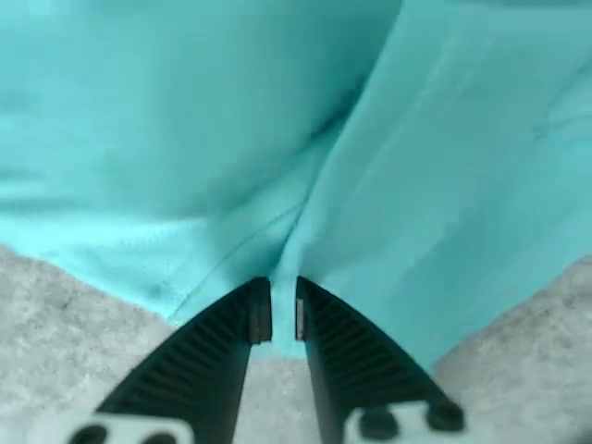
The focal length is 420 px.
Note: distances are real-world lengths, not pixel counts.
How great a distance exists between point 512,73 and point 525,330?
0.113 m

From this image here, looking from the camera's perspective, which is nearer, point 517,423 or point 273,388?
point 273,388

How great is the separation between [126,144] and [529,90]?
10.8cm

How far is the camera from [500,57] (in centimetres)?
10.4

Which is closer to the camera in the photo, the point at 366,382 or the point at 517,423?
the point at 366,382

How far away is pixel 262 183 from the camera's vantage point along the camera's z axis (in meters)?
0.123

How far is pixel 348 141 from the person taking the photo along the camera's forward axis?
0.115m

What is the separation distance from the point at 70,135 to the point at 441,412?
110 mm

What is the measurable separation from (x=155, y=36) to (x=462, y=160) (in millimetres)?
88

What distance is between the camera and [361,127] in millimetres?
113

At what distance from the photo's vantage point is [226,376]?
3.54 inches

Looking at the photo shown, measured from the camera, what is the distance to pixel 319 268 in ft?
0.441

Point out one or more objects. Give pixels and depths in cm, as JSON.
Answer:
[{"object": "teal shirt", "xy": [184, 139], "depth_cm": 11.4}]

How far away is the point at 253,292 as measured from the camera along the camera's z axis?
11.9cm

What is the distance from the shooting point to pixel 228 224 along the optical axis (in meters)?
0.129

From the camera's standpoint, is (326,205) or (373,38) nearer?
(373,38)

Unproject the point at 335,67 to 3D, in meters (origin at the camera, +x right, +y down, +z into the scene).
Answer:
(0.010, -0.040, 0.107)

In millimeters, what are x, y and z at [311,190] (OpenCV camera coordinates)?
(5, -10, 124)
